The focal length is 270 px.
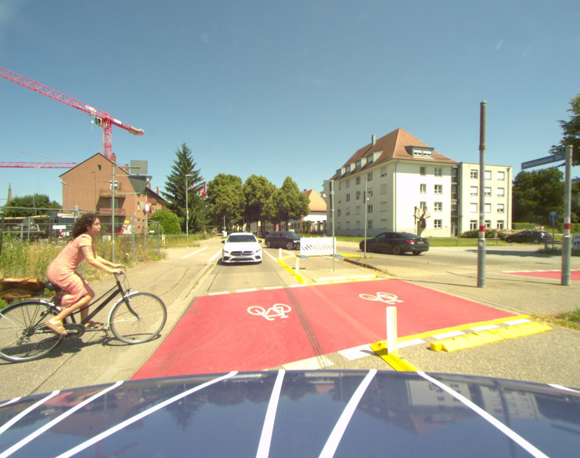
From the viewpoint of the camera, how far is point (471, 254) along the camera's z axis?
60.7 feet

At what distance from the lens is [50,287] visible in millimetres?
2778

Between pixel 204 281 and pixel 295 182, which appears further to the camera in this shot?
pixel 295 182

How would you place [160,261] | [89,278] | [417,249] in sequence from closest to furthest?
[89,278] → [160,261] → [417,249]

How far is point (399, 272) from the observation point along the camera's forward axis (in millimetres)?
9685

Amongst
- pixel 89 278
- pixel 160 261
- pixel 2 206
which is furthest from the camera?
pixel 2 206

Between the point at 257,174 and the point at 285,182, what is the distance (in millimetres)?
29805

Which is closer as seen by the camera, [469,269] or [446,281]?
[446,281]

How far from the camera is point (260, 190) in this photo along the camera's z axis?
250 ft

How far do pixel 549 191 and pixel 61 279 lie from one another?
92.1 meters

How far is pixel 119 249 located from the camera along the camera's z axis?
10.3 metres

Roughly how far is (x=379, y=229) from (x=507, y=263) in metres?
30.6

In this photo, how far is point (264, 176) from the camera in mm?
76492

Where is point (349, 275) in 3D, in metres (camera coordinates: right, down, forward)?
(2.10, 1.67, 9.65)

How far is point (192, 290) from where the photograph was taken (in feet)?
23.4

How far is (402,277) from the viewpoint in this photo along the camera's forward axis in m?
9.05

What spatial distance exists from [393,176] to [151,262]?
37215mm

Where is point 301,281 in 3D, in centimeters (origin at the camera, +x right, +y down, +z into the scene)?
(34, 163, 829)

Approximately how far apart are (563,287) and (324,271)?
6965 millimetres

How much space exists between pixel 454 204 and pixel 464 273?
38.6 metres

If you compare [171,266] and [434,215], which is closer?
[171,266]

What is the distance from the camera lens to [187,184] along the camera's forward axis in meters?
50.4

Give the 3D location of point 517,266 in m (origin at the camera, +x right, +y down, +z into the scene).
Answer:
(10.20, 1.70, 12.41)
